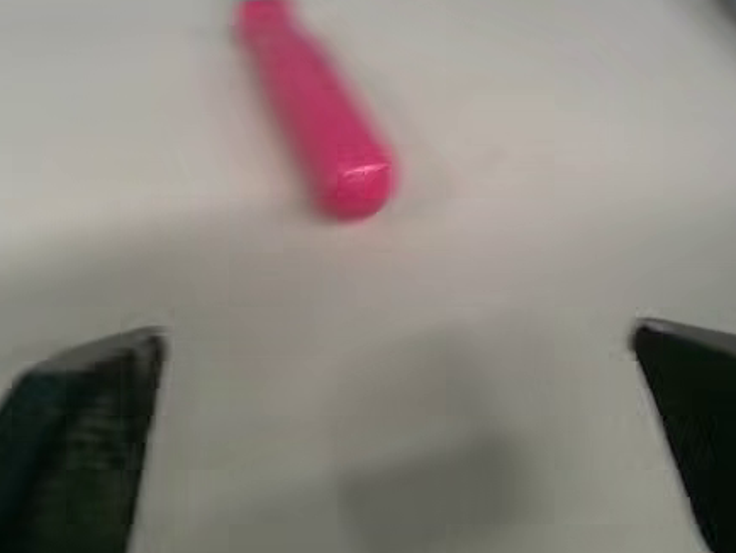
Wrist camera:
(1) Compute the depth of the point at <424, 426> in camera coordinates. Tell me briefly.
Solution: The estimated depth of the point at <424, 426> from the camera is 13.1 centimeters.
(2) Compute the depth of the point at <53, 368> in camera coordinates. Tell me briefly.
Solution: The estimated depth of the point at <53, 368> from the camera is 7.4 centimeters.
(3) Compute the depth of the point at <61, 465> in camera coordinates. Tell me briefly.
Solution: The estimated depth of the point at <61, 465> from the camera is 6.3 centimeters.
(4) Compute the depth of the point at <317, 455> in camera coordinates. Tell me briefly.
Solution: The estimated depth of the point at <317, 455> from the camera is 12.3 centimeters.
